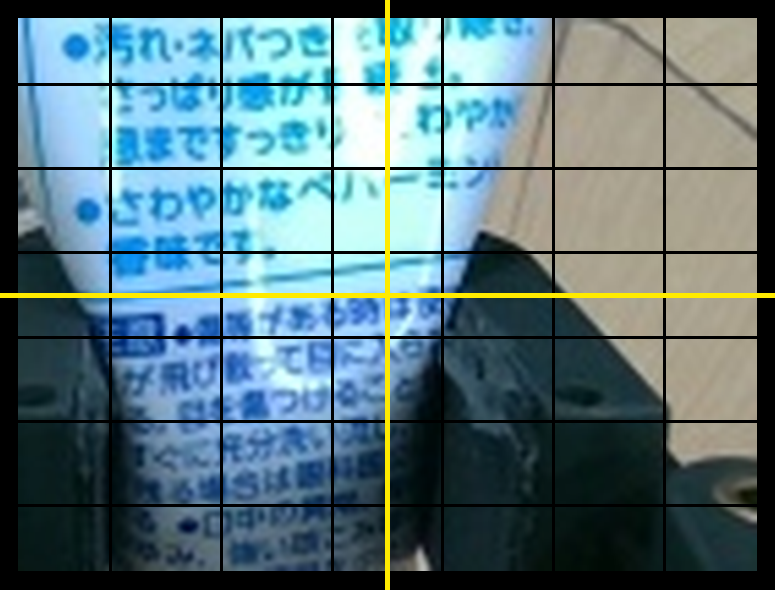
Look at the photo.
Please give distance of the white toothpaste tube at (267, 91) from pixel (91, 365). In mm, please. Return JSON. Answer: {"value_mm": 24}
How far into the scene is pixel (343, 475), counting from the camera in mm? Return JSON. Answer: {"value_mm": 94}
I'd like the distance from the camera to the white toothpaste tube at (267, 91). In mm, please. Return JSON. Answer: {"value_mm": 86}
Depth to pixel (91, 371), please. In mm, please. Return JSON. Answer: {"value_mm": 86}
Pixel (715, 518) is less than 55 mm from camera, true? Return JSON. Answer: {"value": false}
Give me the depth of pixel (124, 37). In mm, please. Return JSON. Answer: {"value_mm": 82}
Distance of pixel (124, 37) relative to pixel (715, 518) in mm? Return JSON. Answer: {"value_mm": 50}
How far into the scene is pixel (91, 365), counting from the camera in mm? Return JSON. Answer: {"value_mm": 87}
